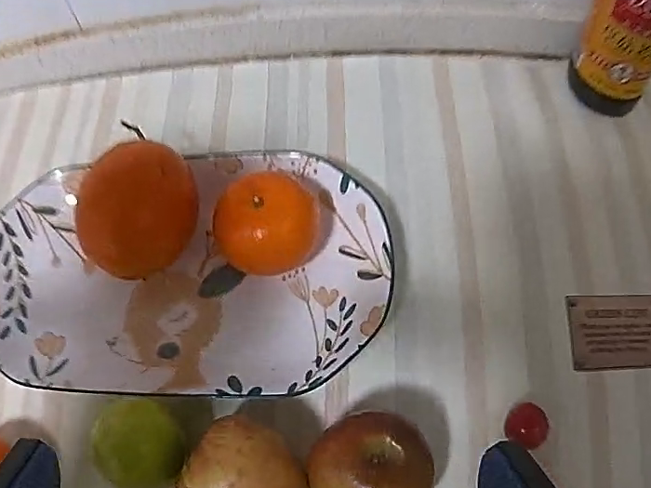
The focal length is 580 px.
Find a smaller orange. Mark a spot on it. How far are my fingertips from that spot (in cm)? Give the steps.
Where the fingertips would meet: pixel (271, 447), depth: about 12.9 cm
Smaller orange: pixel (268, 221), depth: about 31.5 cm
Ahead = object depth - fingertip depth = 31.5 - 12.9 = 18.6 cm
Right of the fingertips: about 0.0 cm
Down from the fingertips: about -7.3 cm
Straight-line distance = sqrt(ahead^2 + right^2 + down^2) = sqrt(18.6^2 + 0.0^2 + (-7.3)^2) = 20.0 cm
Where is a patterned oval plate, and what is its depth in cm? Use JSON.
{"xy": [190, 330], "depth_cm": 34.6}
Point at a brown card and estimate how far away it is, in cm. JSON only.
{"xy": [614, 330], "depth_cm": 31.5}
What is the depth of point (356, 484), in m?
0.259
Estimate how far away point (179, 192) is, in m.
0.320
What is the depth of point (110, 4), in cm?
39.1
